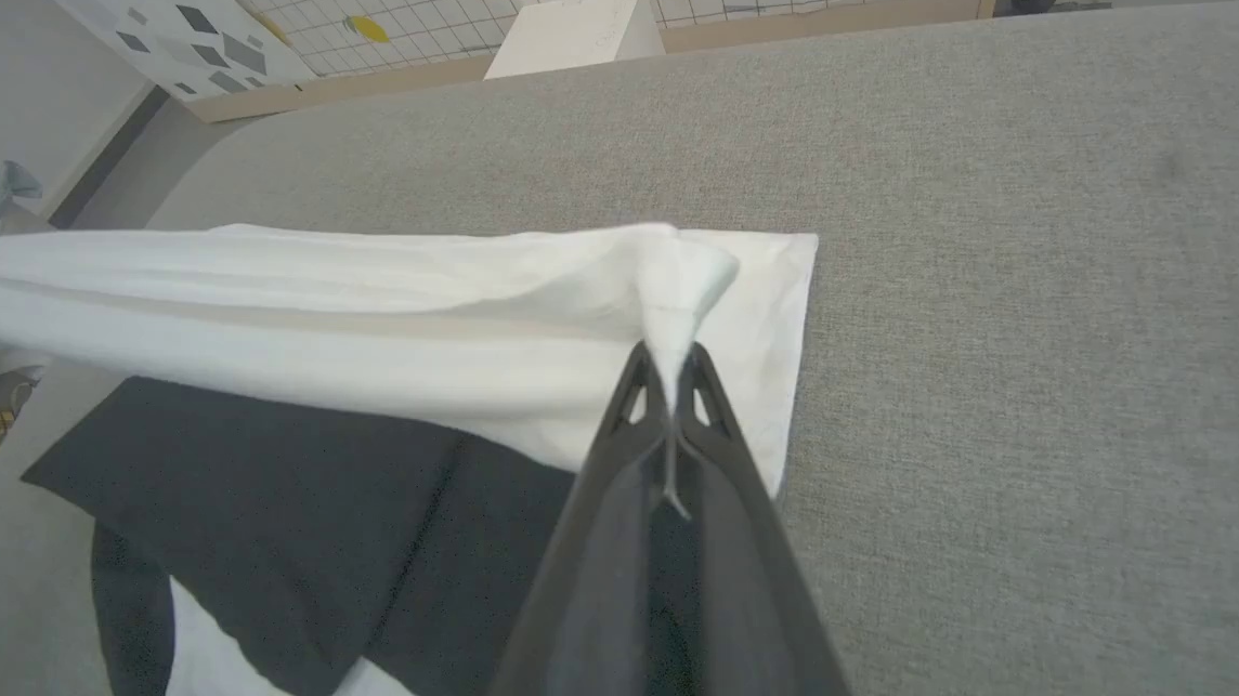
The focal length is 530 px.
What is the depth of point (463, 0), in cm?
89.9
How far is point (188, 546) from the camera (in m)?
0.229
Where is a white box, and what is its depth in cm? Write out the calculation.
Location: (592, 28)
Endpoints: (503, 41), (653, 20)
Span in the image = √((653 − 503)² + (41 − 20)²) = 151 px
Real span ≈ 24.2 cm
Distance = focal length × real span / span in the image = 530 × 24.2 / 151 = 84.9 cm
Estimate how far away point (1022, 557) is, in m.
0.146
